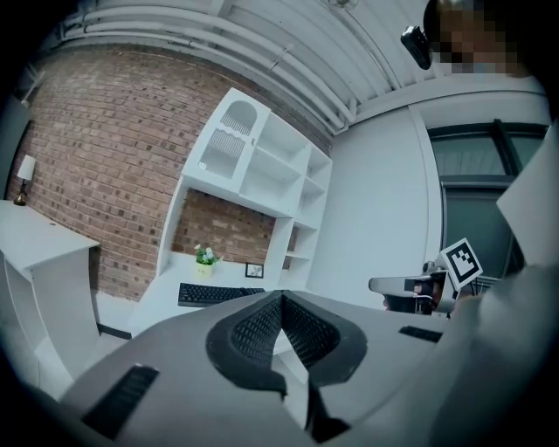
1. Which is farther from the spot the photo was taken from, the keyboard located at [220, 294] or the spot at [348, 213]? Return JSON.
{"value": "spot at [348, 213]"}
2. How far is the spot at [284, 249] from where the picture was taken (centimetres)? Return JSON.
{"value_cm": 88.2}
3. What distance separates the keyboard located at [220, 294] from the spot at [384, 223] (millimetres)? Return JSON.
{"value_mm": 1229}
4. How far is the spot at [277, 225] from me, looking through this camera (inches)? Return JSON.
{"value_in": 40.9}
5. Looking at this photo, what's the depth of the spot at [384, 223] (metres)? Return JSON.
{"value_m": 0.911}
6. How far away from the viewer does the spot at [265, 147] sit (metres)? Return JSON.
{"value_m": 0.991}
